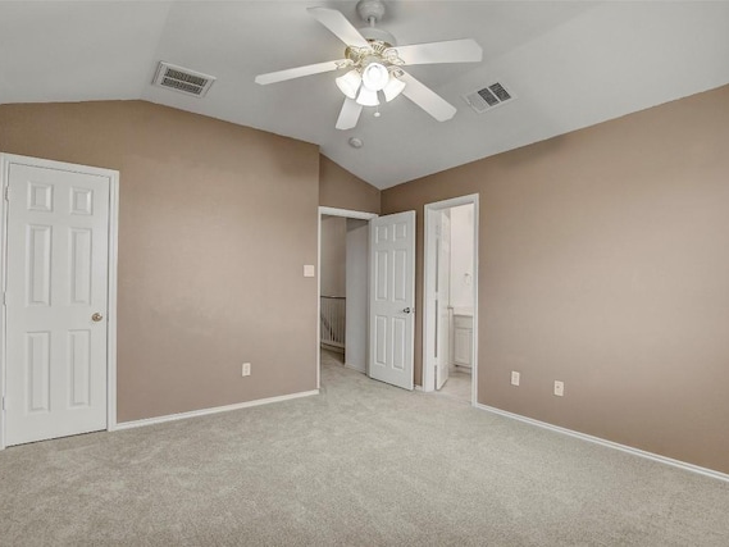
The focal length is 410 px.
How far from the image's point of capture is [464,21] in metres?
2.48

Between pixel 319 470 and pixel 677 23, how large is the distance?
338 centimetres

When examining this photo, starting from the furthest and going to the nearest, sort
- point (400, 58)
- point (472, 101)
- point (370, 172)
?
point (370, 172), point (472, 101), point (400, 58)

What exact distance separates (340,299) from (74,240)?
4135 millimetres

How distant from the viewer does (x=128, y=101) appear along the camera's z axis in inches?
137

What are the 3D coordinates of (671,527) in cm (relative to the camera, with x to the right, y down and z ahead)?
(155, 127, 203)

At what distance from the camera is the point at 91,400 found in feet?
10.8

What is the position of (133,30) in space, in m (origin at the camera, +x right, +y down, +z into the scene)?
(-1.38, -1.46, 2.51)

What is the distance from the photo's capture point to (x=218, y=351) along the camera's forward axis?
3870mm

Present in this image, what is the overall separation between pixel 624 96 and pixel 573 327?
1.72 metres

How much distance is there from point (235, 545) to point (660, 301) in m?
2.97

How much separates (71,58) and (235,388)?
283 cm

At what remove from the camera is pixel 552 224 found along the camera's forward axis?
3.41 m

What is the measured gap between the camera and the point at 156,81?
10.6ft

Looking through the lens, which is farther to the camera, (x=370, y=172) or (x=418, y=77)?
(x=370, y=172)

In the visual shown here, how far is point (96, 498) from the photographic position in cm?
232

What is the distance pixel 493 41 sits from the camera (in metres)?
2.64

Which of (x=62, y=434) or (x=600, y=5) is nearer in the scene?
(x=600, y=5)

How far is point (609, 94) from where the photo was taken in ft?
9.29

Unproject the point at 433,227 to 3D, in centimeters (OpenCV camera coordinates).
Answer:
(77, -51, 457)

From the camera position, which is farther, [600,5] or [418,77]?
[418,77]

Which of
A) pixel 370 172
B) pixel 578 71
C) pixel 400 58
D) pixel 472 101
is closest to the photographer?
pixel 400 58

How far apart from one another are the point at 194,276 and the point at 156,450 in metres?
1.46
